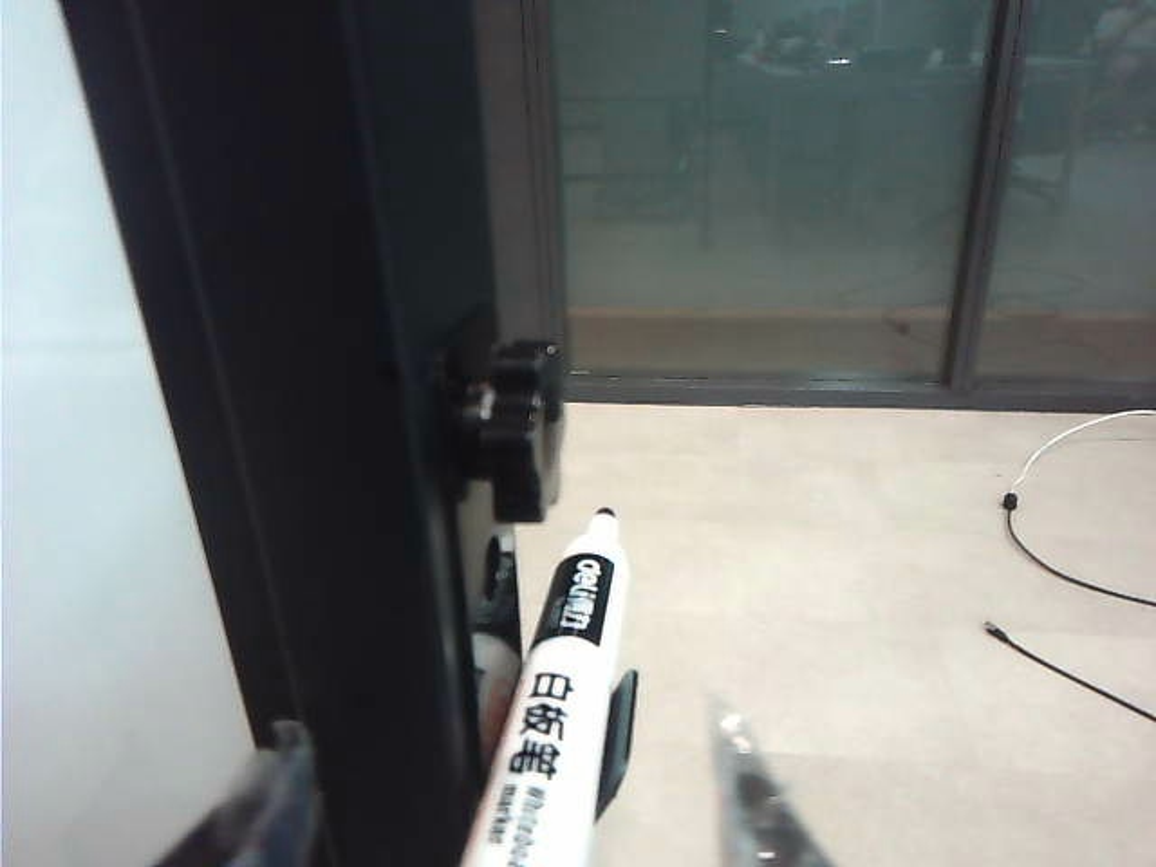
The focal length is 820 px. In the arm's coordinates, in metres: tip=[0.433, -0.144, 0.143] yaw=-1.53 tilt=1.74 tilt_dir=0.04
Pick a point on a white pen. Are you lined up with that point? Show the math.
White pen: at (539, 802)
Going straight down, the gripper lands at: (517, 844)
Offset right in the picture ≈ 0.002 m
Offset up in the picture ≈ 0.006 m
Picture right, in the arm's axes = (cos(yaw), sin(yaw)) = (cos(-1.53), sin(-1.53)) = (0.041, -0.999)
Picture up, in the arm's axes = (-sin(yaw), cos(yaw)) = (0.999, 0.041)
Move = offset right × picture right + offset up × picture up = 0.002 × (0.041, -0.999) + 0.006 × (0.999, 0.041) = (0.006, -0.002) m
New position = tip + move = (0.433, -0.144) + (0.006, -0.002) = (0.439, -0.146) m
Distance to move = √(0.006² + (-0.002)²) = 0.006 m
Lined up (within 0.02 m)? 0.006 < 0.02, so yes
